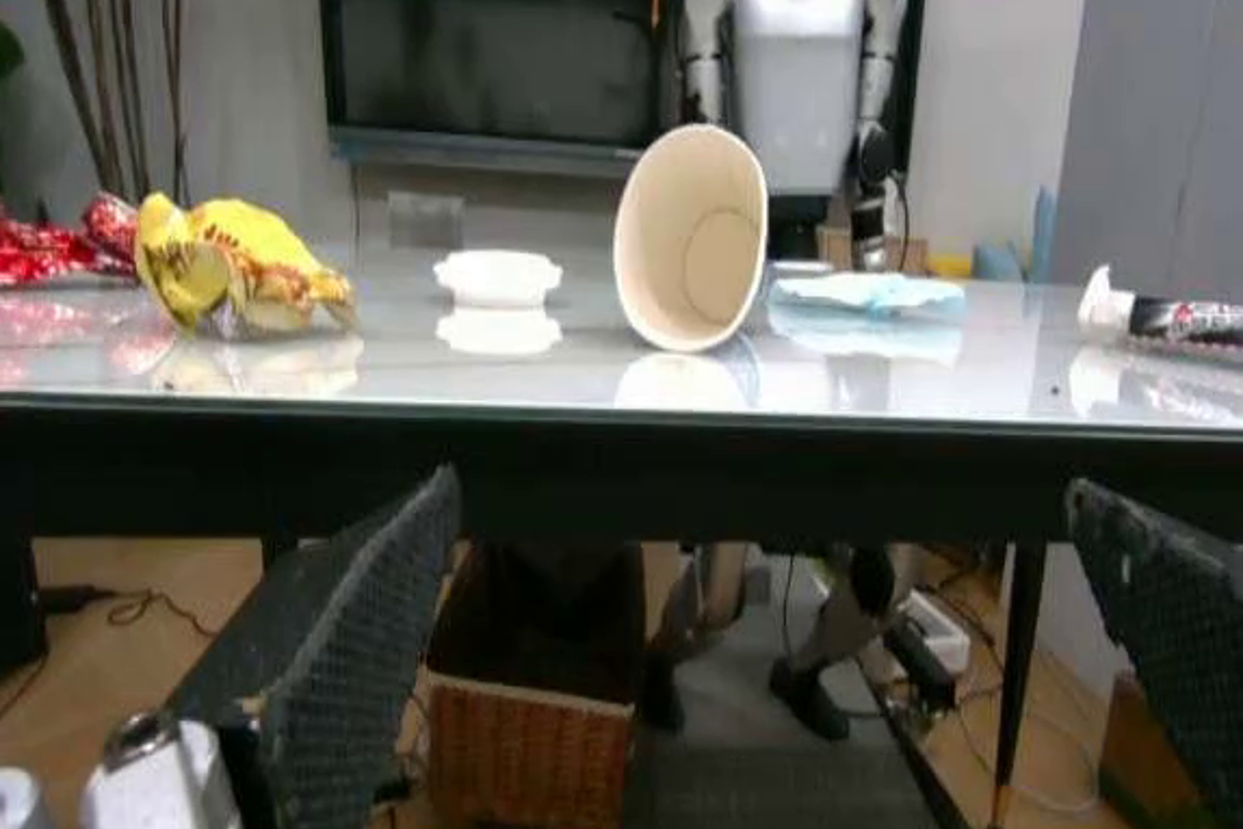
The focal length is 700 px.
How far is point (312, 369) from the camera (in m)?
0.300
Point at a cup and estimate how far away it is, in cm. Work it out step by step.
Position in the image: (696, 206)
Endpoints: (615, 231), (766, 245)
Size in pixels = √((766 − 615)² + (245 − 231)²) = 152 px
Physical size ≈ 8.3 cm
Distance from the camera = focal length × physical size ÷ size in pixels = 700 × 8.3 ÷ 152 = 38.2 cm
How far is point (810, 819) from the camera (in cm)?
114.4
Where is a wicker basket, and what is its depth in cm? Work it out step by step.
Position in the image: (527, 758)
Endpoints: (432, 744), (625, 773)
Size in pixels = √((625 − 432)² + (773 − 744)²) = 195 px
Physical size ≈ 28.7 cm
Distance from the camera = focal length × physical size ÷ size in pixels = 700 × 28.7 ÷ 195 = 103.0 cm
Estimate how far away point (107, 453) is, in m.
0.257
